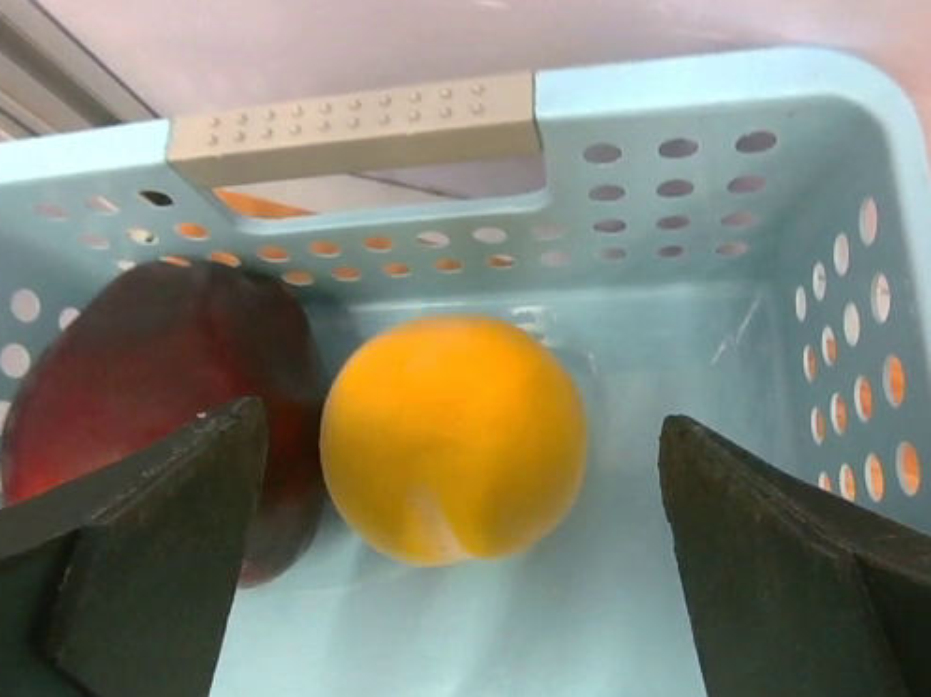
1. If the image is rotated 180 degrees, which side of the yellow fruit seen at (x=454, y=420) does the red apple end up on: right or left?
Right.
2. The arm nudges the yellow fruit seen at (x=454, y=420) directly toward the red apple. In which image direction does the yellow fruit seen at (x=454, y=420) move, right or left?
Left.
